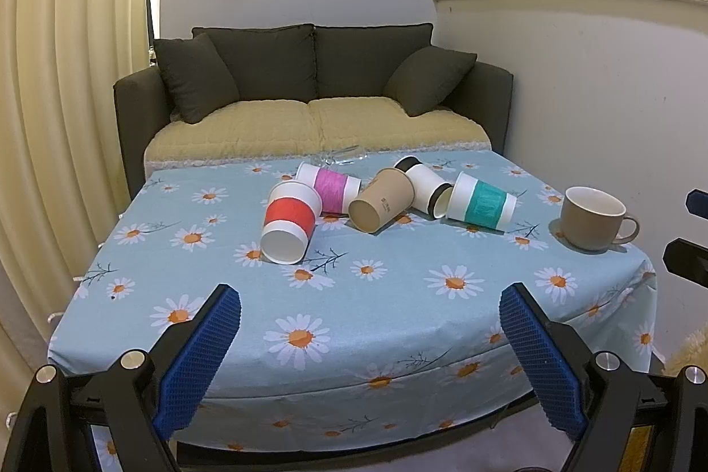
For the beige mug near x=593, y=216 to get to the daisy-print cloth near x=369, y=343, it must be dragged across the image to the left.
The horizontal direction the beige mug must move in the image to reach the brown cup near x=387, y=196 is left.
the on-screen vertical direction for getting the daisy-print cloth near x=369, y=343 to the beige mug is up
For the daisy-print cloth near x=369, y=343 versus the brown cup in the camera frame, the vertical direction is down.
